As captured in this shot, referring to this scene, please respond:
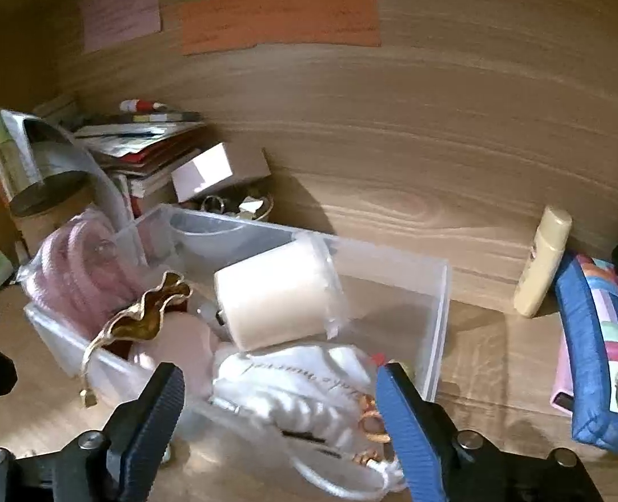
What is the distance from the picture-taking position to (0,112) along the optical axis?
255mm

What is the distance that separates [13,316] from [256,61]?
1.252 feet

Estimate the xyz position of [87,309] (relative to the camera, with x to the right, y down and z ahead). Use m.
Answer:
(-0.153, 0.038, 0.207)

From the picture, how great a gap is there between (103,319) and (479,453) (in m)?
0.240

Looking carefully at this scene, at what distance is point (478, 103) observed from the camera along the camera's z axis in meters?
0.264

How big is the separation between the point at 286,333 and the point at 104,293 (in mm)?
137

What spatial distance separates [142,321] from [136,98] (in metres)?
0.338

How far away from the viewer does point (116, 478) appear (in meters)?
0.055

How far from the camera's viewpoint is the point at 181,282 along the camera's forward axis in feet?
0.643

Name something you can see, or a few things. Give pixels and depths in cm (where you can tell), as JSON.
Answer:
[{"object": "white pouch", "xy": [311, 388]}, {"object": "white candle", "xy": [277, 297], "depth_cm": 19.3}, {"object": "clear plastic bin", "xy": [431, 337]}, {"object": "cream tube", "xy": [540, 262], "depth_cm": 25.8}, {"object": "blue patchwork pouch", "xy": [614, 360]}]

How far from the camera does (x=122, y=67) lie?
1.195 feet

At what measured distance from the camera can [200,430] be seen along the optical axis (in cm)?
16.5

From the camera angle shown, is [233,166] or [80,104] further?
[80,104]

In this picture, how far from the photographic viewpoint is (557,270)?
0.261 metres

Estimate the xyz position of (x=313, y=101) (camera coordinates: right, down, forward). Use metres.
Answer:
(0.007, -0.144, 0.321)

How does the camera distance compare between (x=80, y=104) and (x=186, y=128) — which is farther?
(x=80, y=104)

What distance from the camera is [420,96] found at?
0.282 metres
